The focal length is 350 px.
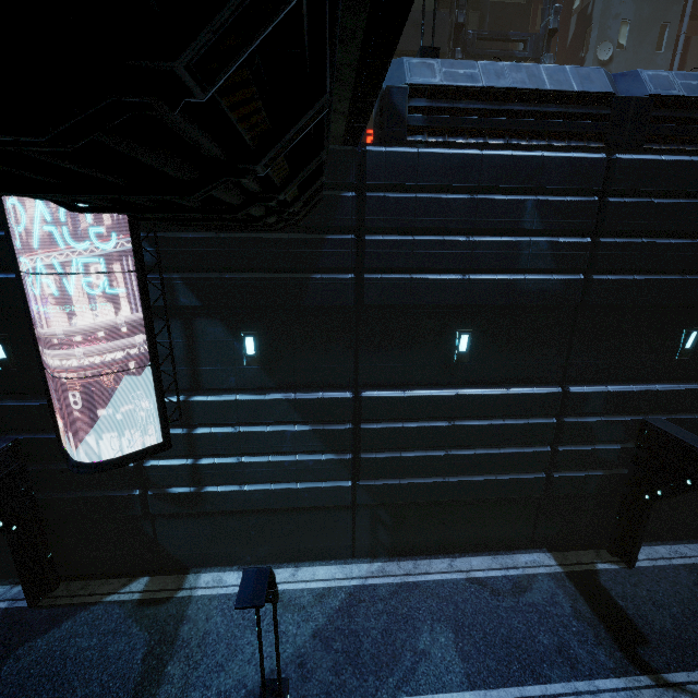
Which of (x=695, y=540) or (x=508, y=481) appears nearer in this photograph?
(x=508, y=481)

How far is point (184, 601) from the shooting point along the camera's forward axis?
9.96 m

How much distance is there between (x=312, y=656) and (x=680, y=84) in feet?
55.3

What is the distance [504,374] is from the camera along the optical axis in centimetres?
990

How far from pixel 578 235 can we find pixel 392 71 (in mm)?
6137

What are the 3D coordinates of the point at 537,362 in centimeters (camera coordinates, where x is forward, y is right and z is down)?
(987, 532, 39)

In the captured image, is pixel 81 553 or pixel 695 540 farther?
pixel 695 540

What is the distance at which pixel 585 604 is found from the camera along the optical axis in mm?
9977

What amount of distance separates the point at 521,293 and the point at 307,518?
8968 mm

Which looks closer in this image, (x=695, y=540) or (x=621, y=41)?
(x=695, y=540)

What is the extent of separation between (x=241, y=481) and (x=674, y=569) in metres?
13.8

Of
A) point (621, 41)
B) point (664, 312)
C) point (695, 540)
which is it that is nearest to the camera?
point (664, 312)

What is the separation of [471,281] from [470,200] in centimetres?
194

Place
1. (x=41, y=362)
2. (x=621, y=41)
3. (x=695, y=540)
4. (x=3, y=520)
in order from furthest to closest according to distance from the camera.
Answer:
(x=621, y=41) > (x=695, y=540) > (x=3, y=520) > (x=41, y=362)

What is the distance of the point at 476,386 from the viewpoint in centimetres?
1003

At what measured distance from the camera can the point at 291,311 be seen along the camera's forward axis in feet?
29.3

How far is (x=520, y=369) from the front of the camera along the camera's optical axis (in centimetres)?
989

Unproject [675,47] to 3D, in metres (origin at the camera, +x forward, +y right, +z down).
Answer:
(20.30, 19.00, -17.54)

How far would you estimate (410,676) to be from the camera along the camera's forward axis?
826 cm

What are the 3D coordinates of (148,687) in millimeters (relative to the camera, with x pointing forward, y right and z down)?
(8016, -4596, 7778)

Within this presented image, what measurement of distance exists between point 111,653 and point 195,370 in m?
7.28

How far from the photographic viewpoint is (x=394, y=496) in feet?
34.5

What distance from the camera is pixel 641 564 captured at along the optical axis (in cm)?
1127
